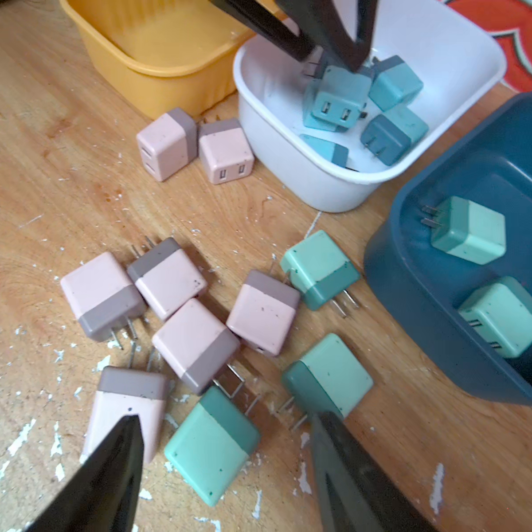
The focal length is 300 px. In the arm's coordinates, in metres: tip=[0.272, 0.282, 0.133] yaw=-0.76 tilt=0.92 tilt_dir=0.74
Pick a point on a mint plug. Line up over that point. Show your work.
Mint plug: pixel (210, 444)
Where the gripper would land: (214, 422)
Error right in the picture ≈ -0.001 m
Error up in the picture ≈ -0.011 m
Picture right, in the arm's axes = (cos(yaw), sin(yaw)) = (cos(-0.76), sin(-0.76)) = (0.725, -0.689)
Picture up, in the arm's axes = (-sin(yaw), cos(yaw)) = (0.689, 0.725)
Move = error right × picture right + error up × picture up = -0.001 × (0.725, -0.689) + (-0.011) × (0.689, 0.725) = (-0.008, -0.007) m
New position = tip + move = (0.272, 0.282) + (-0.008, -0.007) = (0.264, 0.275) m
Distance to move = √((-0.008)² + (-0.007)²) = 0.011 m
Lined up before the move (within 0.02 m)? 0.011 < 0.02, so yes
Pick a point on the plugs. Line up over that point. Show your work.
Plugs: pixel (192, 342)
Where the gripper would land: (214, 422)
Error right in the picture ≈ -0.014 m
Error up in the picture ≈ 0.043 m
Picture right, in the arm's axes = (cos(yaw), sin(yaw)) = (cos(-0.76), sin(-0.76)) = (0.725, -0.689)
Picture up, in the arm's axes = (-sin(yaw), cos(yaw)) = (0.689, 0.725)
Move = error right × picture right + error up × picture up = -0.014 × (0.725, -0.689) + 0.043 × (0.689, 0.725) = (0.019, 0.041) m
New position = tip + move = (0.272, 0.282) + (0.019, 0.041) = (0.291, 0.323) m
Distance to move = √(0.019² + 0.041²) = 0.045 m
Lined up before the move (within 0.02 m)? 0.045 ≥ 0.02, so no
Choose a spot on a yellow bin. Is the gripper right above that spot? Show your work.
Yellow bin: pixel (161, 87)
Where the gripper would land: (214, 422)
Error right in the picture ≈ -0.050 m
Error up in the picture ≈ 0.231 m
Picture right, in the arm's axes = (cos(yaw), sin(yaw)) = (cos(-0.76), sin(-0.76)) = (0.725, -0.689)
Picture up, in the arm's axes = (-sin(yaw), cos(yaw)) = (0.689, 0.725)
Move = error right × picture right + error up × picture up = -0.050 × (0.725, -0.689) + 0.231 × (0.689, 0.725) = (0.123, 0.202) m
New position = tip + move = (0.272, 0.282) + (0.123, 0.202) = (0.395, 0.484) m
Distance to move = √(0.123² + 0.202²) = 0.237 m
Lined up (within 0.02 m)? 0.237 ≥ 0.02, so no
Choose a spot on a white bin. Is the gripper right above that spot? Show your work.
White bin: pixel (294, 151)
Where the gripper would land: (214, 422)
Error right in the picture ≈ 0.056 m
Error up in the picture ≈ 0.172 m
Picture right, in the arm's axes = (cos(yaw), sin(yaw)) = (cos(-0.76), sin(-0.76)) = (0.725, -0.689)
Picture up, in the arm's axes = (-sin(yaw), cos(yaw)) = (0.689, 0.725)
Move = error right × picture right + error up × picture up = 0.056 × (0.725, -0.689) + 0.172 × (0.689, 0.725) = (0.159, 0.086) m
New position = tip + move = (0.272, 0.282) + (0.159, 0.086) = (0.431, 0.368) m
Distance to move = √(0.159² + 0.086²) = 0.181 m
Lined up (within 0.02 m)? 0.181 ≥ 0.02, so no
